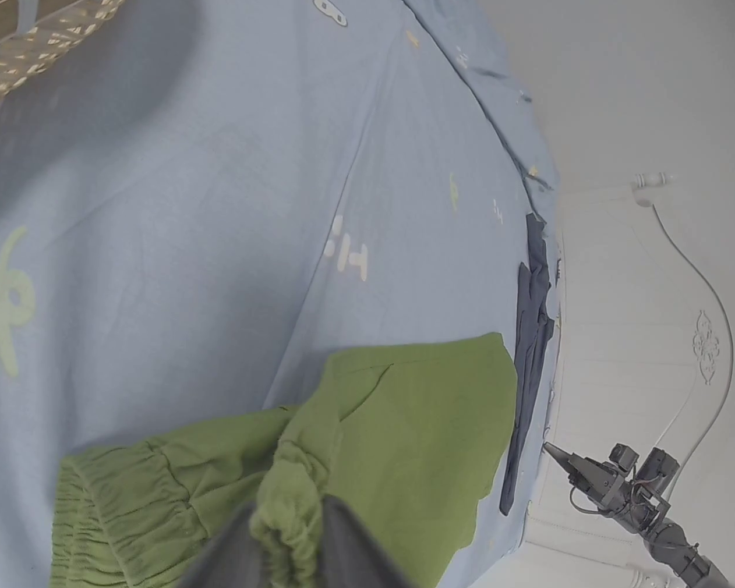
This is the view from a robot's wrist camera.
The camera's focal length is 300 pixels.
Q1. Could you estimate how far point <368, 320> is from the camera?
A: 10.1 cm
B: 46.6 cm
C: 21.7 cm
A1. C: 21.7 cm

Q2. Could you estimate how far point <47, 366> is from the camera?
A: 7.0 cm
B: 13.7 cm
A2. A: 7.0 cm

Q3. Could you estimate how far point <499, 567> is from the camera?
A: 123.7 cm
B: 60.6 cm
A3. B: 60.6 cm

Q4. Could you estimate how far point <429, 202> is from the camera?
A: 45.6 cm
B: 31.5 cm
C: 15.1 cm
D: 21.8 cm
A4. B: 31.5 cm

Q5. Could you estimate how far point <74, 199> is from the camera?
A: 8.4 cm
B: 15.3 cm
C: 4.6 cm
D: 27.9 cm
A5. A: 8.4 cm

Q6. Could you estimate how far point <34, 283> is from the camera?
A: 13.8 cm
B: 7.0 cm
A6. B: 7.0 cm

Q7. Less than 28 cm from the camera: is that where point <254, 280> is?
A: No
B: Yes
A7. B: Yes

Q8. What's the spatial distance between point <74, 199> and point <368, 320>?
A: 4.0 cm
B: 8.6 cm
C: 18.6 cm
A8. C: 18.6 cm

